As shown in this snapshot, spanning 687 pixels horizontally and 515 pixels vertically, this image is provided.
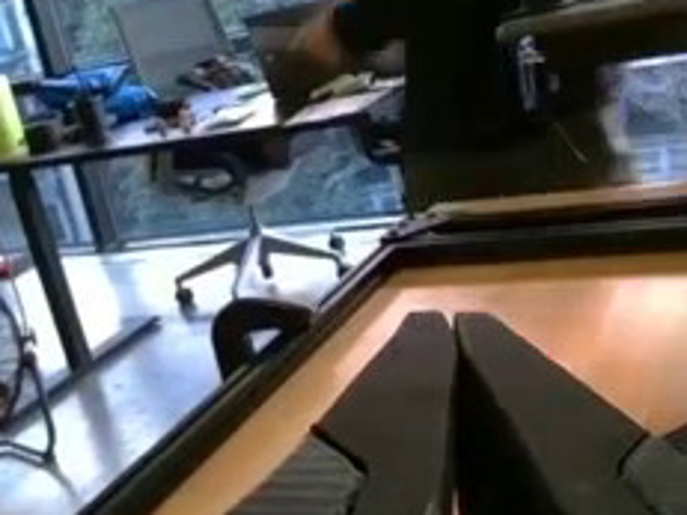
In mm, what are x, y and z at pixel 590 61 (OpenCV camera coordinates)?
(266, -212, 1017)

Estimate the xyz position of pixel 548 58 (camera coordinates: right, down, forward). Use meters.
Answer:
(0.227, -0.221, 1.046)

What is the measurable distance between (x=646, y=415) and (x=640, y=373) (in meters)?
0.046

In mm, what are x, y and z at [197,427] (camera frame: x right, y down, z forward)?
(-88, 102, 593)

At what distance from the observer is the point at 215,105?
2516 millimetres

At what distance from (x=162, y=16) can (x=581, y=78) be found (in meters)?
2.309

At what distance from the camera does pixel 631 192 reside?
0.807 m

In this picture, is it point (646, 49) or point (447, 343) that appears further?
point (646, 49)

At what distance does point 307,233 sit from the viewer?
363.6cm

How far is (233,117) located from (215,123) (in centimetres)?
5.4

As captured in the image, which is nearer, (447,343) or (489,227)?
(447,343)

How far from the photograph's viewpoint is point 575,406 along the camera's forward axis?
0.081 m

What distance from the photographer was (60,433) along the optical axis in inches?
111.47

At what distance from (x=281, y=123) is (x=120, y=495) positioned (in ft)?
5.348

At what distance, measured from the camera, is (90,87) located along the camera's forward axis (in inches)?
104.77

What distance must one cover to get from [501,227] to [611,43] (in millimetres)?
304

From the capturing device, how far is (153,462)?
1.833ft

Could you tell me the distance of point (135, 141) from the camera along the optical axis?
2446 millimetres

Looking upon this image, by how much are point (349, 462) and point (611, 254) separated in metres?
0.689

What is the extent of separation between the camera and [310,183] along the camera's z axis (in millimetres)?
3649
